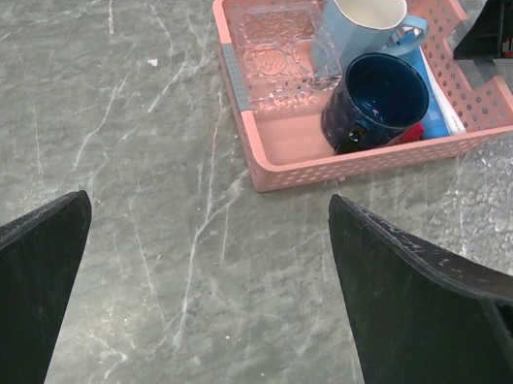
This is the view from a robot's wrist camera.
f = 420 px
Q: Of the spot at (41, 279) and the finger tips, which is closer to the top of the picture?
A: The finger tips are closer to the top edge than the spot at (41, 279).
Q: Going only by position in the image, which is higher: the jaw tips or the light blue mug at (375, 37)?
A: In the image, the light blue mug at (375, 37) appears higher than the jaw tips.
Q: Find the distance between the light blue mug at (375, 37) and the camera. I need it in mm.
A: 430 millimetres or so.
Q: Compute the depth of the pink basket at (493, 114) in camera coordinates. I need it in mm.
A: 457 millimetres from the camera.
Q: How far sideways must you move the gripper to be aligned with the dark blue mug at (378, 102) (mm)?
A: Looks like 179 millimetres to the right.
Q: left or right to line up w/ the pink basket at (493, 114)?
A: Looks like right.
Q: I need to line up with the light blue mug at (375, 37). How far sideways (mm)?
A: For the light blue mug at (375, 37): 159 millimetres to the right.
